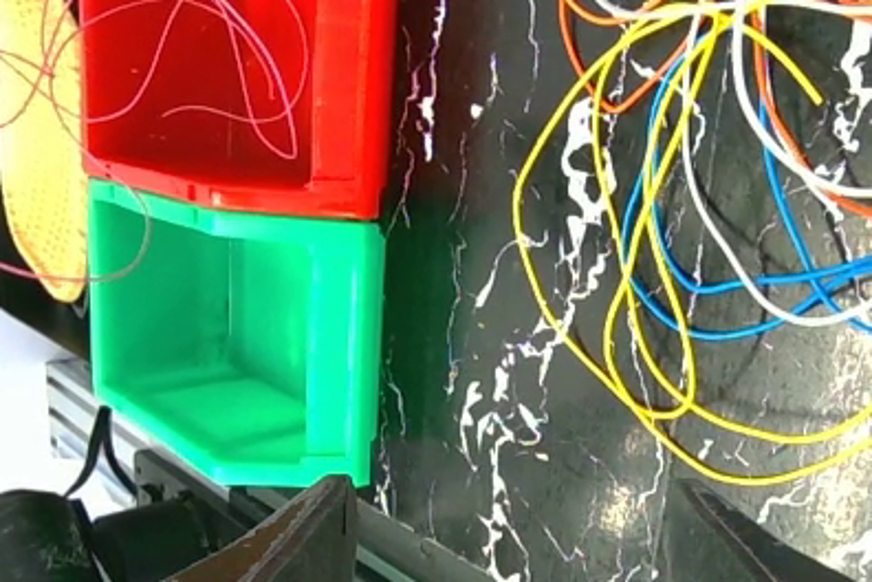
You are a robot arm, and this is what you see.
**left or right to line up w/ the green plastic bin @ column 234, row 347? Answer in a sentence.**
It's left for the green plastic bin @ column 234, row 347.

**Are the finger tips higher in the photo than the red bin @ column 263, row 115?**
No.

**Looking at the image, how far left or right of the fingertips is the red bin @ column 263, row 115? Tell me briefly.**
Estimate: 13.2 cm left.

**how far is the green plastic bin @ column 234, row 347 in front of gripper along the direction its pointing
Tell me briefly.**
26.3 cm forward.

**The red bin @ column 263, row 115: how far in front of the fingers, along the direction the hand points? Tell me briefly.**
The red bin @ column 263, row 115: 31.7 cm.

